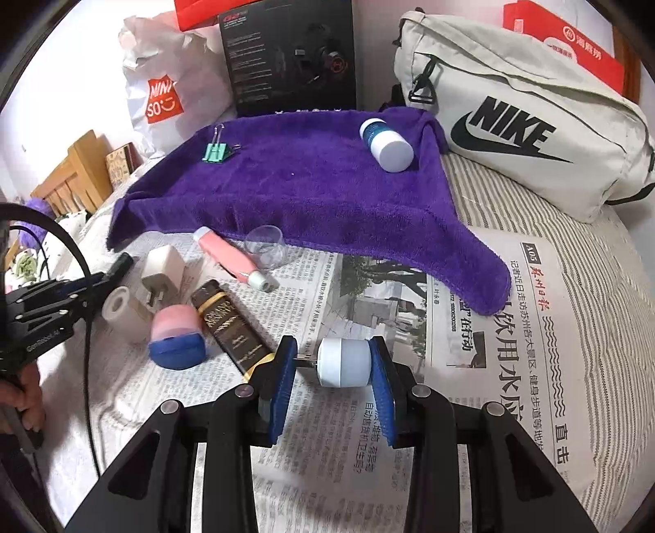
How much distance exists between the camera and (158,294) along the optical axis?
0.16 meters

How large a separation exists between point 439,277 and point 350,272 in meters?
0.06

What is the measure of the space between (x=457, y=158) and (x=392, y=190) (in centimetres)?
13.2

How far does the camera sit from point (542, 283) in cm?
13.4

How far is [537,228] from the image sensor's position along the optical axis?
0.18 metres

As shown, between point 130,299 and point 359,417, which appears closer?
point 359,417

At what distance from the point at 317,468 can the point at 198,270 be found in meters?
0.16

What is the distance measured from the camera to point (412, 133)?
248mm

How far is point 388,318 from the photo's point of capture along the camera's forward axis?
0.14 m

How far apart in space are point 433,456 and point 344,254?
0.14m

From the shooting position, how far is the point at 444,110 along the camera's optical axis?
0.22 m

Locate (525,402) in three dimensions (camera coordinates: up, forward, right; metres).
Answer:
(-0.067, 0.095, 0.105)

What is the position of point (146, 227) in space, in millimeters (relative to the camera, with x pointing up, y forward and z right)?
(55, 214, -201)

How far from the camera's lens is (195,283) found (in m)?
0.17

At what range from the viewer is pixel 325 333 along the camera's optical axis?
5.42 inches

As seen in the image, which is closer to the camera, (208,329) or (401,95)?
(208,329)

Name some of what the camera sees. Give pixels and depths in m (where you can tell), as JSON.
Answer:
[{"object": "striped bed", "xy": [573, 254]}, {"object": "small white plug-in light", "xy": [343, 363], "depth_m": 0.104}]

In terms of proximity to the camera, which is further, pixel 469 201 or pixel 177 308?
pixel 469 201
